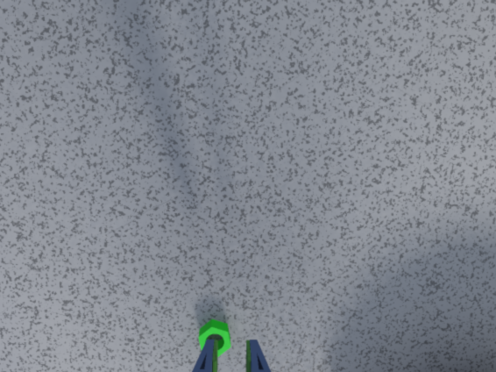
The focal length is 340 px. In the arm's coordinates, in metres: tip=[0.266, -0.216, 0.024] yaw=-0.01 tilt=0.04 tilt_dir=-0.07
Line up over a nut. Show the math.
Nut: at (218, 329)
Where the gripper would land: (229, 312)
Gap right in the image ≈ -0.006 m
Gap up in the image ≈ -0.004 m
Image right, in the arm's axes = (cos(yaw), sin(yaw)) = (cos(-0.01), sin(-0.01)) = (1.000, -0.010)
Image up, in the arm's axes = (-sin(yaw), cos(yaw)) = (0.010, 1.000)
Move = gap right * image right + gap up * image up = -0.006 * (1.000, -0.010) + (-0.004) * (0.010, 1.000) = (-0.006, -0.004) m
New position = tip + move = (0.266, -0.216) + (-0.006, -0.004) = (0.260, -0.220) m
Length of the move = sqrt((-0.006)^2 + (-0.004)^2) = 0.007 m
Lined up already (within 0.02 m)? 0.007 < 0.02, so yes
